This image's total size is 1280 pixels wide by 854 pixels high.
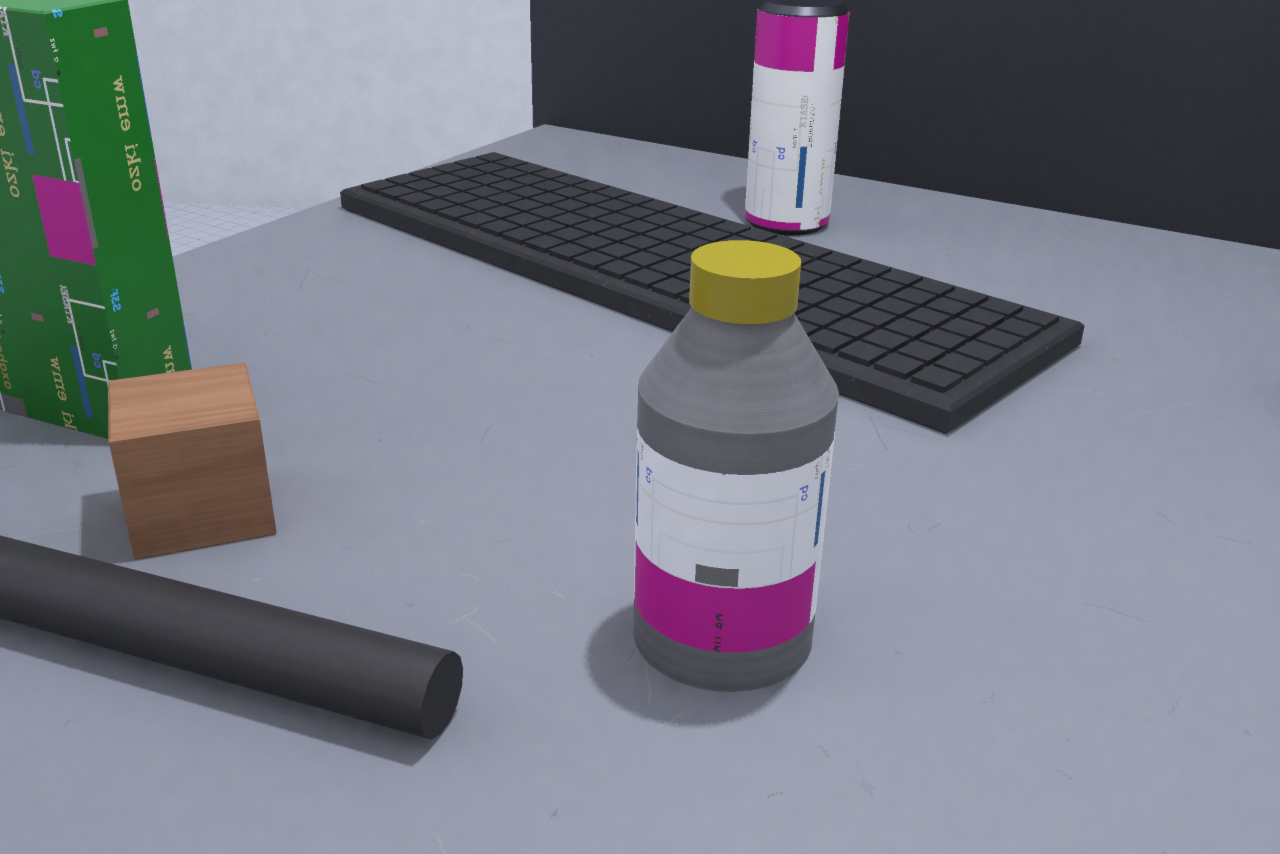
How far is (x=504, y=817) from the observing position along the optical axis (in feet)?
1.036

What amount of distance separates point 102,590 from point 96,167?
0.171 meters

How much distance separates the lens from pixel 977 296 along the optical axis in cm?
60.6

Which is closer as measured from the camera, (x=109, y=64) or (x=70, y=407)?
(x=109, y=64)

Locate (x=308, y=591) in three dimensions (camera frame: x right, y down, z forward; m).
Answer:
(-0.111, 0.055, 0.403)

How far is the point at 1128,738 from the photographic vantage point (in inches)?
13.65

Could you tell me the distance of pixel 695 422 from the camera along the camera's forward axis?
32.3 cm

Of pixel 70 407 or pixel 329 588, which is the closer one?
pixel 329 588

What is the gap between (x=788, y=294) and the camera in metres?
0.321

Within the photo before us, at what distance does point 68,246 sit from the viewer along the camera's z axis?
1.485ft

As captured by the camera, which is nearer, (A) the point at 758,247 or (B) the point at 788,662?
(A) the point at 758,247

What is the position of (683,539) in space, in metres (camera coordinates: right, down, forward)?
(0.012, 0.032, 0.341)

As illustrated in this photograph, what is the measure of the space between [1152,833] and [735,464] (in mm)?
146

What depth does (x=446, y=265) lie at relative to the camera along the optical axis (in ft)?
2.229

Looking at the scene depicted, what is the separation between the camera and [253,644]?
1.125ft

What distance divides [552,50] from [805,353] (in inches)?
26.62

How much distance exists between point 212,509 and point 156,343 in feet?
0.345
